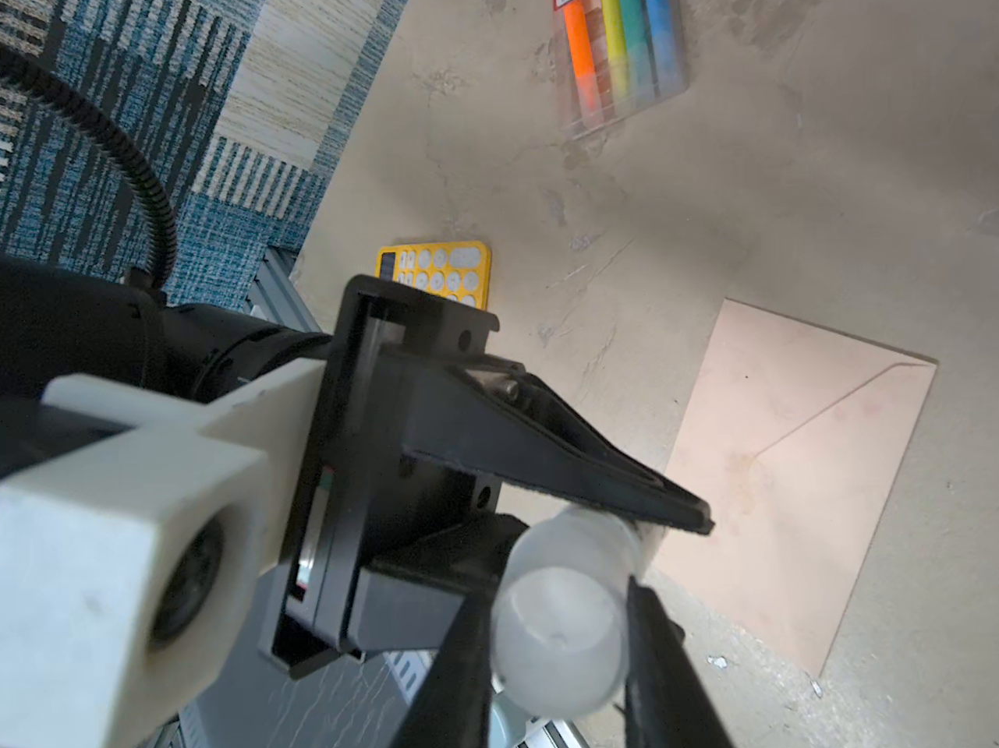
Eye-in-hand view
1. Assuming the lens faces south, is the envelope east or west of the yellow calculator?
West
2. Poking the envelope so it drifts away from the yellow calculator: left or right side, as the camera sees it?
Left
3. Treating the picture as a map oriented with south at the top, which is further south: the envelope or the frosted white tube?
The envelope
